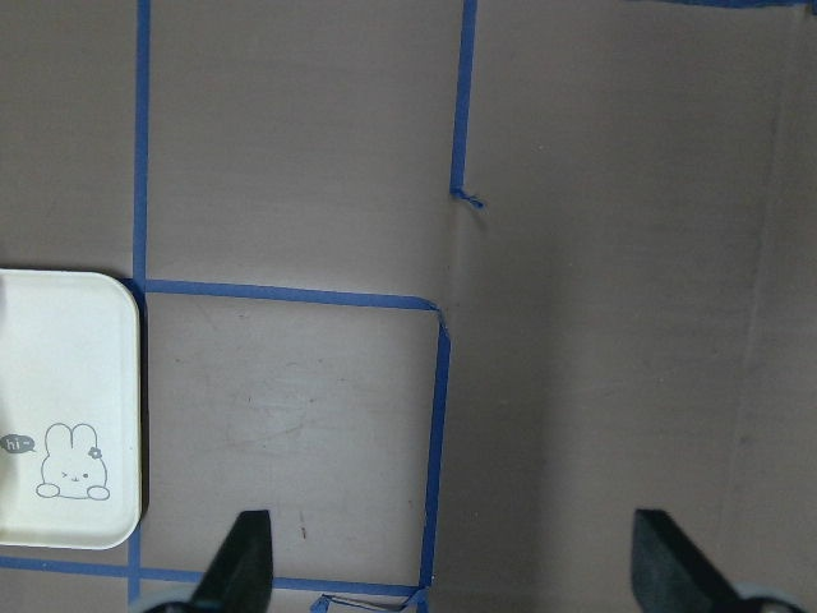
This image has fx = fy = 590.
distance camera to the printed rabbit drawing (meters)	0.479
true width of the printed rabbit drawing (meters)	0.049
